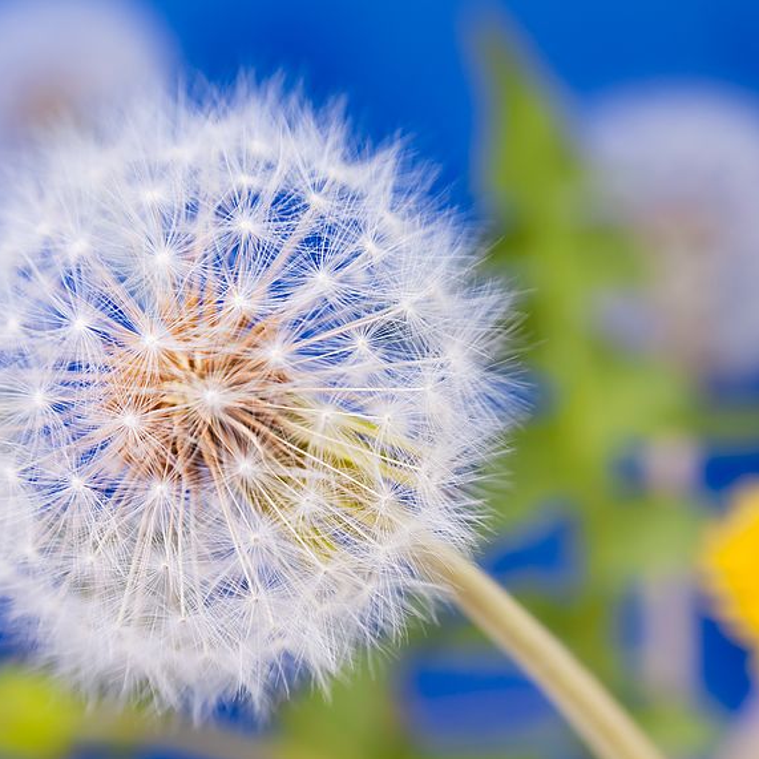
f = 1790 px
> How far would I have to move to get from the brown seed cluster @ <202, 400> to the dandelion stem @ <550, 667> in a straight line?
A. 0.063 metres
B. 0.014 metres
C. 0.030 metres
C
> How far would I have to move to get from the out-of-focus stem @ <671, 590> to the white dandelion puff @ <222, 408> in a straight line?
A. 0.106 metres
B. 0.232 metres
A
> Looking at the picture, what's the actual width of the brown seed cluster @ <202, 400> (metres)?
0.013 metres
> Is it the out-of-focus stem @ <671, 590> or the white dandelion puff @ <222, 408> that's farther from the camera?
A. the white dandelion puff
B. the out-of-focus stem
B
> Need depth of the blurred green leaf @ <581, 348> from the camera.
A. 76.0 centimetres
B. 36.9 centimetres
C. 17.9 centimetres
C
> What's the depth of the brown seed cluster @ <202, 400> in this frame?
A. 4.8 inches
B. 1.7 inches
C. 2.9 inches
A
